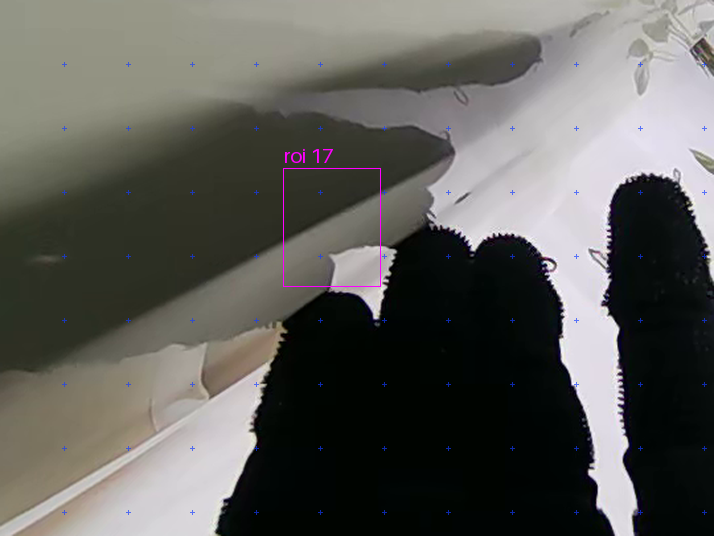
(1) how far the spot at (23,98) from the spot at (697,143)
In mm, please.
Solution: It comes to 952 mm.
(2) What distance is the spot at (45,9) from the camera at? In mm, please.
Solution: About 74 mm from the camera.
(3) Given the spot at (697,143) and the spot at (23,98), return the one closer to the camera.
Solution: It's the spot at (23,98).
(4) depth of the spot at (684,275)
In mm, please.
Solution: I'd estimate 109 mm.
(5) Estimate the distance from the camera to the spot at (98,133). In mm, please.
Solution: Approximately 87 mm.
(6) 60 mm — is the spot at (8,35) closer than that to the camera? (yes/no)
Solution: No.
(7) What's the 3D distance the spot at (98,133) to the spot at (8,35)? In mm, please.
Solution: Around 15 mm, point to point.
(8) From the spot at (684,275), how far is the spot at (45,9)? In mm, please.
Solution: Looks like 92 mm.
